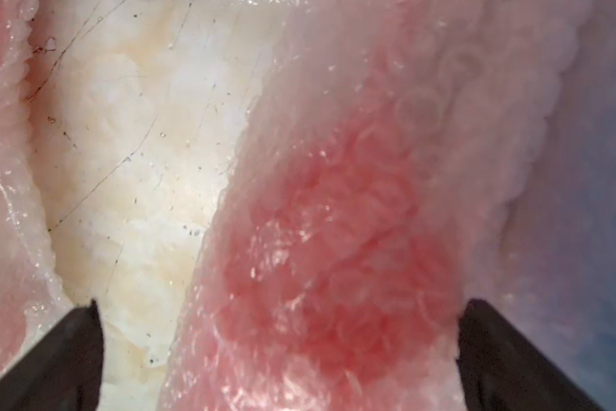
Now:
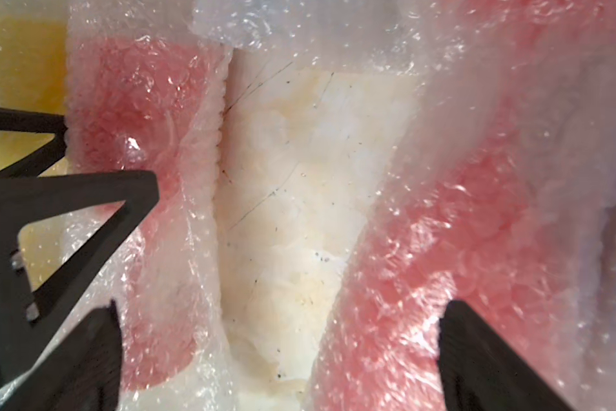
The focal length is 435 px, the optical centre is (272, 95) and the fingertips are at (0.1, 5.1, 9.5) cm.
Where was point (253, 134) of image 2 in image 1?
[96, 85]
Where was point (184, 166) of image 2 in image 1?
out of view
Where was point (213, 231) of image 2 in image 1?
[39, 204]
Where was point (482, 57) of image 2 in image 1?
out of view
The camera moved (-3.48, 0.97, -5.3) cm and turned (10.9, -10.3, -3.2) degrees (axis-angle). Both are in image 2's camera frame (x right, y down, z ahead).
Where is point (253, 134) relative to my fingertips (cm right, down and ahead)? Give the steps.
In image 1: (96, 85)
Lens distortion: small
Without the rotation = (96, 85) rotated by (-10.9, 10.3, 3.2) degrees = (179, 160)
Shift in x = 179 − 253 = -74 px
Pixels from centre = 179 − 272 = -93 px
Depth = (focal length × move right − pixels from centre × move ahead) / shift = (435 × (-3.48) − (-93) × (-5.3)) / (-74) = (-1513.8 − 492.9) / (-74) = -2006.7 / (-74) = 27.1 cm
Right of the camera = (x − centre x) × depth / focal length = (253 − 272) × 27.1 / 435 = -1.2 cm
Down from the camera = (y − centre y) × depth / focal length = (134 − 95) × 27.1 / 435 = 2.4 cm
From the fingertips = (right, down, depth) − fingertips = (-1.2, 2.4, 27.1) − (0.1, 5.1, 9.5) = (-1.3, -2.7, 17.6) cm
Between the fingers? no
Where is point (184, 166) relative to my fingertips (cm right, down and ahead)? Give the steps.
In image 1: out of view, so can't triangulate
Estimated depth ≈ 23.9 cm
Right of the camera ≈ -4.8 cm
Down from the camera ≈ 3.6 cm
From the fingertips = (right, down, depth) − fingertips = (-4.8, 3.6, 23.9) − (0.1, 5.1, 9.5) = (-4.9, -1.5, 14.4) cm
Between the fingers? no
